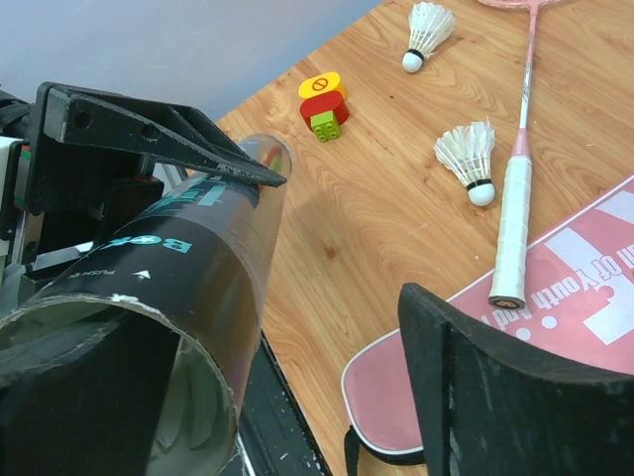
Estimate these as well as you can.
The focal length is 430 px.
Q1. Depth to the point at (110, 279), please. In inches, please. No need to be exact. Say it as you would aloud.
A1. Four inches

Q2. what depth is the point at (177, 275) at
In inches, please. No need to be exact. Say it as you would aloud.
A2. Four inches

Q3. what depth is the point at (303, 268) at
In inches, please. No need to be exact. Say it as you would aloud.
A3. Twenty inches

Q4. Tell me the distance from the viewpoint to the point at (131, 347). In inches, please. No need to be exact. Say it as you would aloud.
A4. Four inches

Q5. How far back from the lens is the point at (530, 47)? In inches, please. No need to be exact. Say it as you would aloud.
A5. Twenty-one inches

